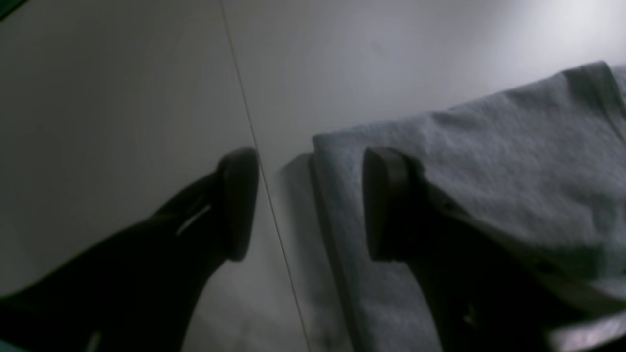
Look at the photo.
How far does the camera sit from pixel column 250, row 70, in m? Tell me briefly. Measured from the camera, pixel column 250, row 70 is 0.237 m away.
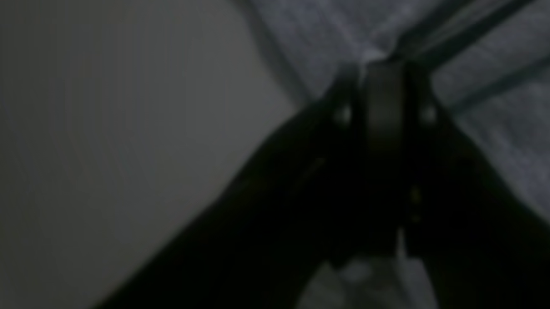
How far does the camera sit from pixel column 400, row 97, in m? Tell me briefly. Measured from the camera, pixel column 400, row 97 is 0.092 m away.
